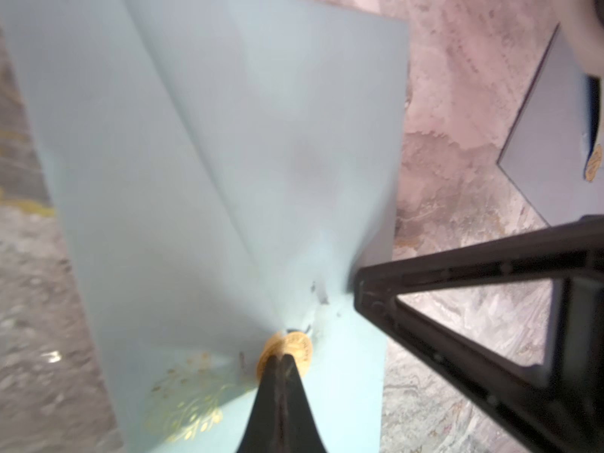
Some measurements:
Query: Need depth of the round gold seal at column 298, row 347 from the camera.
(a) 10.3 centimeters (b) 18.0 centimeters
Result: (a) 10.3 centimeters
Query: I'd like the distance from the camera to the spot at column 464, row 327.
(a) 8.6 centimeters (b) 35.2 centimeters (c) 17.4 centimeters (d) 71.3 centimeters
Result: (c) 17.4 centimeters
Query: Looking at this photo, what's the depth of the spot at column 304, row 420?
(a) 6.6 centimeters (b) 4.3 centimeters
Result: (a) 6.6 centimeters
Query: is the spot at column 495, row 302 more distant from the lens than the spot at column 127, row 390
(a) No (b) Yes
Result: (b) Yes
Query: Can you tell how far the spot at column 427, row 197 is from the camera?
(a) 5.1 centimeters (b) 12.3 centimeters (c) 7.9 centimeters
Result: (b) 12.3 centimeters
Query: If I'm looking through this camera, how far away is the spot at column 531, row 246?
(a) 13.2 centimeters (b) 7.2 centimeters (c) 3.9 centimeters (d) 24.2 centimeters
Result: (b) 7.2 centimeters
